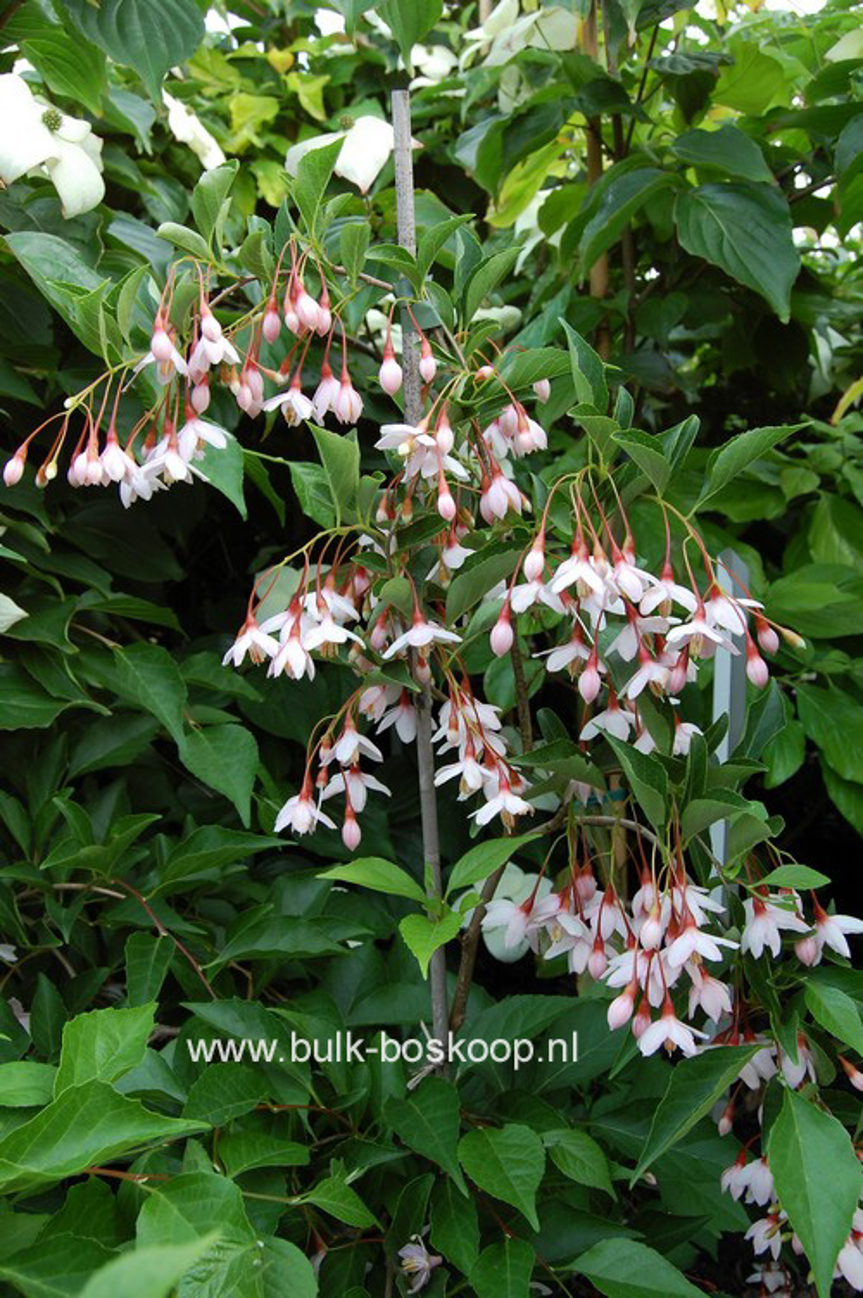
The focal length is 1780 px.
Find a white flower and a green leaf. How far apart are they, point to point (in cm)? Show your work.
White flower: pixel (352, 152), depth ≈ 110.4 cm
Green leaf: pixel (691, 1098), depth ≈ 83.0 cm
Offset across the image ≈ 54.5 cm
Depth offset = 110.4 − 83.0 = 27.4 cm
Distance = √(offset across the image² + depth offset²) = √(54.5² + 27.4²) = 61.0 cm
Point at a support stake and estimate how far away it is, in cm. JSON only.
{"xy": [413, 415], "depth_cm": 91.2}
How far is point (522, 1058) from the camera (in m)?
0.988
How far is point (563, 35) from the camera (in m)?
1.257
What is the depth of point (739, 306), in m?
1.336
